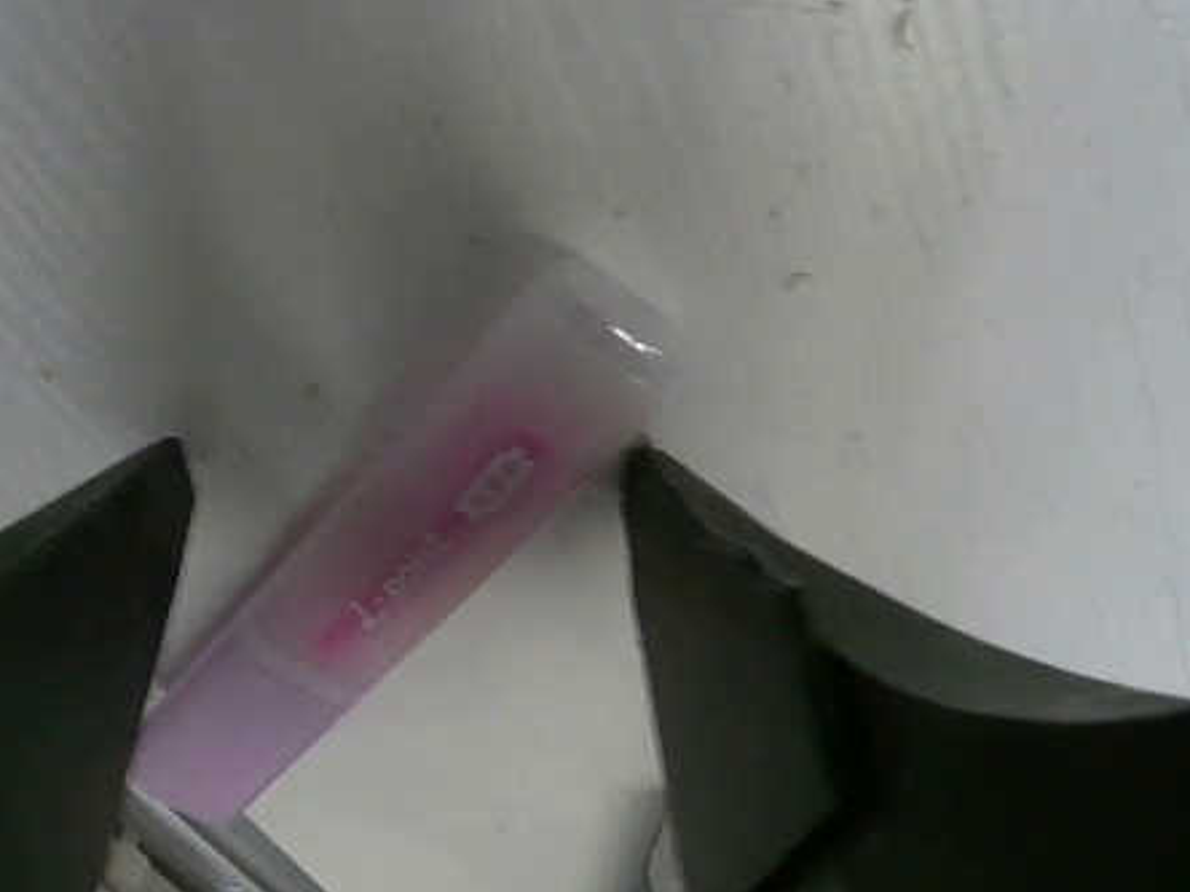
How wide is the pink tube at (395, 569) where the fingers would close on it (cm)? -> 2.4 cm
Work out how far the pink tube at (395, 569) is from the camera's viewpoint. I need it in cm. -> That's 14.7 cm.
